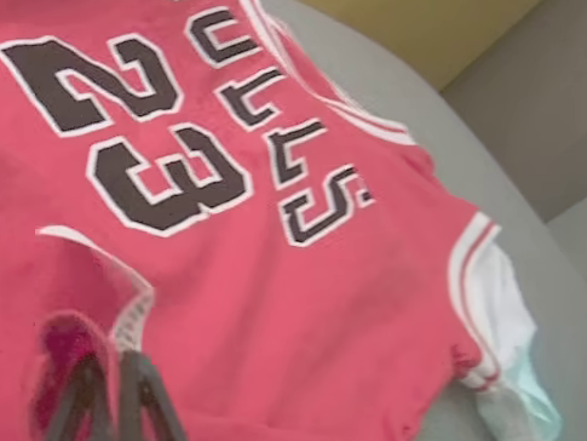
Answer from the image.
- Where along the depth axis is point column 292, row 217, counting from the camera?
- 26.7 cm
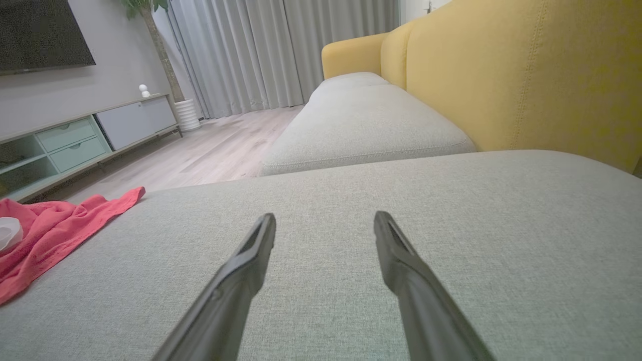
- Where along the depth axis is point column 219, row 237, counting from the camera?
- 28.8 cm
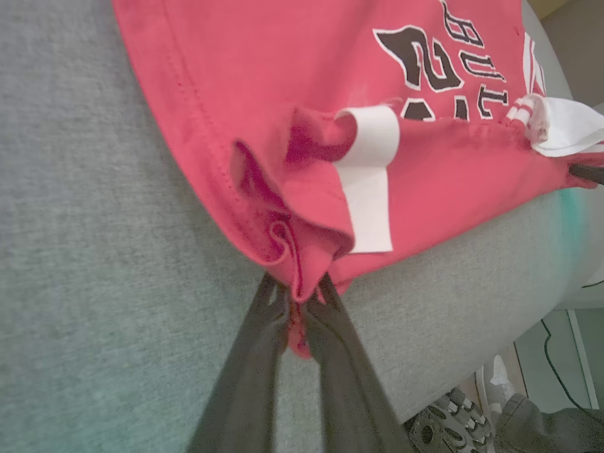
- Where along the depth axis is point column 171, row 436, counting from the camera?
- 10.3 cm
